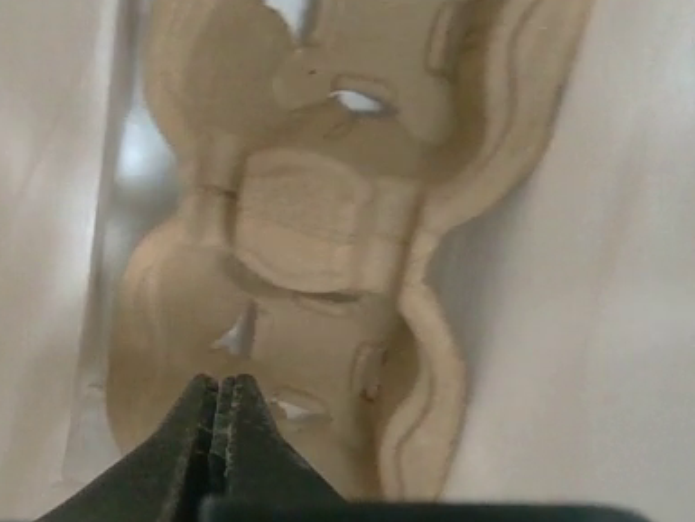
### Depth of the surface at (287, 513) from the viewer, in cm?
3.4

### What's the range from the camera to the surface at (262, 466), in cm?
9.5

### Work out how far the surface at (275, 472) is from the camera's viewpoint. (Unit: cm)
9.4

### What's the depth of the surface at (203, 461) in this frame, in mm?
99

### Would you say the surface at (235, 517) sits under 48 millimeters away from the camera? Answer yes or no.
yes

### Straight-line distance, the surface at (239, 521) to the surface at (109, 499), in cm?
5.5

